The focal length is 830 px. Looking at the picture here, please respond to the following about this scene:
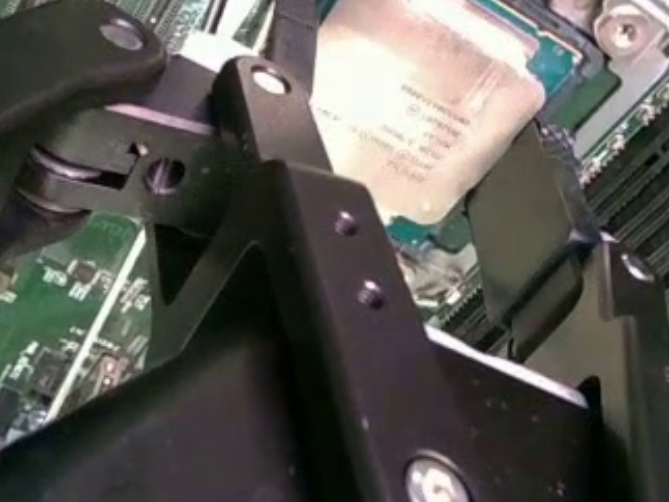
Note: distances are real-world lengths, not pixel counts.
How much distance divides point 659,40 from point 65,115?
105 mm

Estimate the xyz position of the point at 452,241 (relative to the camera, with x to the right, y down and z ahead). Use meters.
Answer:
(0.025, -0.002, 0.176)

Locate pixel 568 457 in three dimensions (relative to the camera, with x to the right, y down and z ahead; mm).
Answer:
(24, 21, 85)

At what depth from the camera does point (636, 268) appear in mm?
118

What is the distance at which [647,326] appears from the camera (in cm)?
10.1

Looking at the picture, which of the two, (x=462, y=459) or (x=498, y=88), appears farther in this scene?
(x=498, y=88)

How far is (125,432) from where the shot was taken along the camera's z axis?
0.063m

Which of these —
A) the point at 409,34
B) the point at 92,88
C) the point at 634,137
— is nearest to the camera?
the point at 92,88

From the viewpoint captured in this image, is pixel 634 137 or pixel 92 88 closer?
pixel 92 88

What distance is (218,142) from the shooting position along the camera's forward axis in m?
0.103

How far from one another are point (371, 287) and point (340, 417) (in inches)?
0.64

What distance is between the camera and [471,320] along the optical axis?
19.3 cm

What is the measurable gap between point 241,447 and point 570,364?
55 millimetres

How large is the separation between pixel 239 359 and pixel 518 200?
0.268ft

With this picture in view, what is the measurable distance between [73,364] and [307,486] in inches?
6.13

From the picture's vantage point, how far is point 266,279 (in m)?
0.086

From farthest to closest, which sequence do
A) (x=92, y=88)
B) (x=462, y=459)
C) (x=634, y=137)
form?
1. (x=634, y=137)
2. (x=92, y=88)
3. (x=462, y=459)

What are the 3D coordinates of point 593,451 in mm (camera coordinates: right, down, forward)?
(27, 21, 87)

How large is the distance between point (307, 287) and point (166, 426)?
18 millimetres

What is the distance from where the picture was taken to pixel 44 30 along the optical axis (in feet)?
0.312

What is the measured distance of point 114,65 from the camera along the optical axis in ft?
0.316

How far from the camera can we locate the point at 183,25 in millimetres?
147
